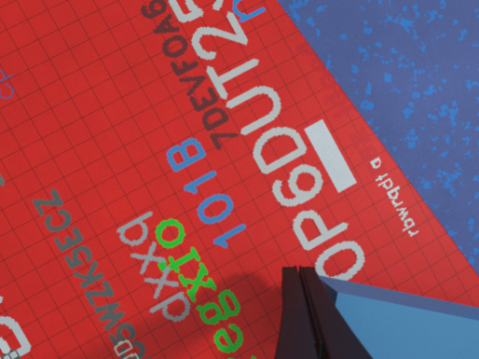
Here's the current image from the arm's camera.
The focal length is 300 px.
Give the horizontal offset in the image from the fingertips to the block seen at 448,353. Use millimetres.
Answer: 46 right
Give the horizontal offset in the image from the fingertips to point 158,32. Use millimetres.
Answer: 53 left
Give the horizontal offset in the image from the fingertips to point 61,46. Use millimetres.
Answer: 89 left
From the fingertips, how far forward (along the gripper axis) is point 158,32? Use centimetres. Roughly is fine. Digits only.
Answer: 4
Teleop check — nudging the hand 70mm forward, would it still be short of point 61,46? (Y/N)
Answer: N.
